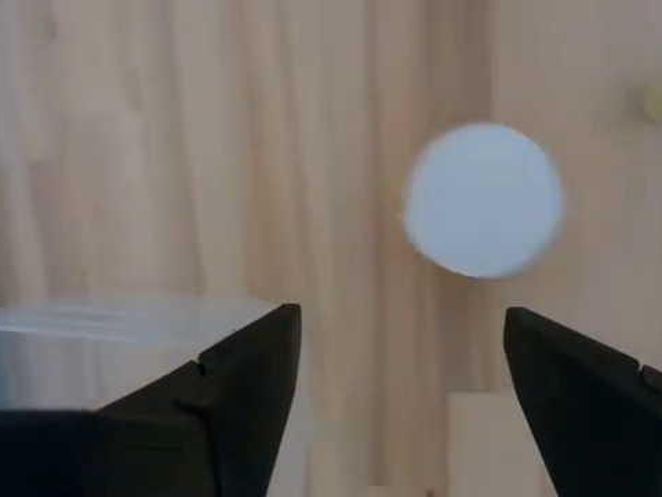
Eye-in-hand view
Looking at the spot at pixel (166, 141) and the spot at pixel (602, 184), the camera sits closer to the spot at pixel (602, 184).
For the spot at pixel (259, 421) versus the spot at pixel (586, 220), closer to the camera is the spot at pixel (259, 421).
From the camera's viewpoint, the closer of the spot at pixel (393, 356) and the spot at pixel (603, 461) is the spot at pixel (603, 461).
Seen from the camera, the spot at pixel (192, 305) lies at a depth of 228 mm.
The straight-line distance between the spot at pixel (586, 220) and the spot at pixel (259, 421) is 158 mm.
